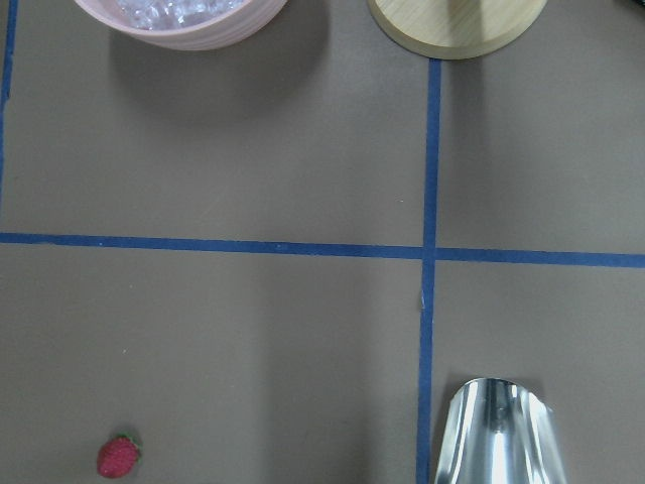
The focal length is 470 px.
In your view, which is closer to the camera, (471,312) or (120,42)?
(471,312)

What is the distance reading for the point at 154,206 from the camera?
0.41 m

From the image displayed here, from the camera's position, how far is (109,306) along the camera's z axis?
1.367 ft

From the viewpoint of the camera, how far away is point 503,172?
370mm

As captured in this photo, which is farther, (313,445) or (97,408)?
(97,408)

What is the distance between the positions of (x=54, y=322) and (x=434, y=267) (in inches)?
13.47

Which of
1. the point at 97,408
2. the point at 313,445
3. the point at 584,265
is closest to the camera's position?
the point at 584,265

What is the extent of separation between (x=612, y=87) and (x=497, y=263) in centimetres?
16.3

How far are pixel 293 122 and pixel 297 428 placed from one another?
256 mm

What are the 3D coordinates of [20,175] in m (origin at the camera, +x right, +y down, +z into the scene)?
(-0.285, -0.061, 0.438)

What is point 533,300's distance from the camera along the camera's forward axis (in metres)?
0.36

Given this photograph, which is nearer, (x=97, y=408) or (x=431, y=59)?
(x=431, y=59)

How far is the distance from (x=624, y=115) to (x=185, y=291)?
382 mm

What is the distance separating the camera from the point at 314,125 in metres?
0.40

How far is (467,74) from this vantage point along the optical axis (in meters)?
0.38

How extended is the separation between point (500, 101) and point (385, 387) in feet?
0.81

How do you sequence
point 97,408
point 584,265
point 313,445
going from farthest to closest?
point 97,408
point 313,445
point 584,265

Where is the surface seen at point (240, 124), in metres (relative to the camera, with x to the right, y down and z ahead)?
(-0.073, -0.101, 0.406)

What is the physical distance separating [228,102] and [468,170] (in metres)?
0.21

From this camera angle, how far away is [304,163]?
395 millimetres

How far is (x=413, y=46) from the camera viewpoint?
0.38 metres

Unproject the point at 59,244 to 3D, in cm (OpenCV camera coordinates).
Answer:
(-24.2, 0.4, 42.8)

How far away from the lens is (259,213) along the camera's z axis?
399mm
